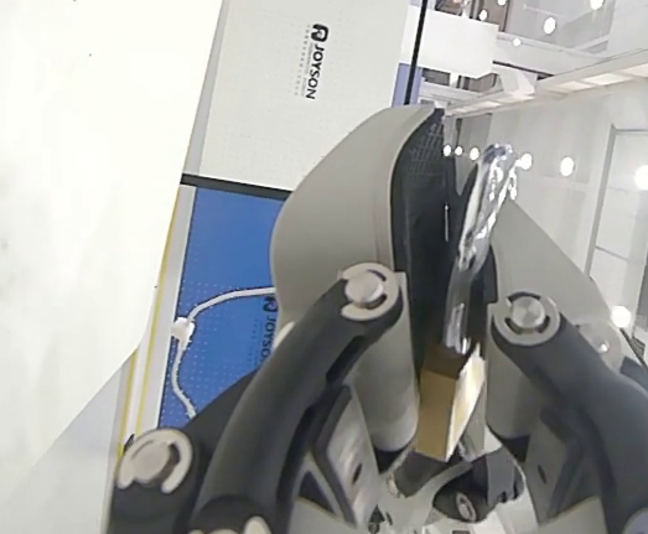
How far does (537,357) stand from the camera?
0.274 feet

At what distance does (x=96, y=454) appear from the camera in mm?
3170

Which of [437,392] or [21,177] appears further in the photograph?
[21,177]

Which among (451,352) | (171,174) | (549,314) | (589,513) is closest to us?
(589,513)

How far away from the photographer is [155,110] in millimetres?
560

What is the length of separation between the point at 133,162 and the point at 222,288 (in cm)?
285.5

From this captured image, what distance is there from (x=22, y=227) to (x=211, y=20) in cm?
38.0

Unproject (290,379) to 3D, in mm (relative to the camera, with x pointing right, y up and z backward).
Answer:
(-4, -15, -87)

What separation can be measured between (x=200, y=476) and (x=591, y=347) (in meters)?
0.056

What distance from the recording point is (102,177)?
1.567 ft

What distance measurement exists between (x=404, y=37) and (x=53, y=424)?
279.8 cm

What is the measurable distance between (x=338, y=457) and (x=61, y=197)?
0.373 metres

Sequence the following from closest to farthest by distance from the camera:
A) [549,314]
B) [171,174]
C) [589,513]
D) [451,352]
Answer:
[589,513]
[549,314]
[451,352]
[171,174]

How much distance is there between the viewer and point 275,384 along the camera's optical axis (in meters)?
0.087

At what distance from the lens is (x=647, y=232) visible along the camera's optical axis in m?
5.270

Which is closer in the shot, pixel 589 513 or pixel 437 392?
pixel 589 513

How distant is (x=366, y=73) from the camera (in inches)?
117.39

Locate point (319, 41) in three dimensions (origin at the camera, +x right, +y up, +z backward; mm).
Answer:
(-43, 1142, -2974)

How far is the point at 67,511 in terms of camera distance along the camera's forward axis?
294.9 centimetres

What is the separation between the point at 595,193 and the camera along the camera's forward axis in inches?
229.66

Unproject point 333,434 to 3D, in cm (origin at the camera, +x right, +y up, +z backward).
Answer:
(0.2, -2.3, -8.9)

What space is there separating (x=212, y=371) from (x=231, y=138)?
49.27 inches
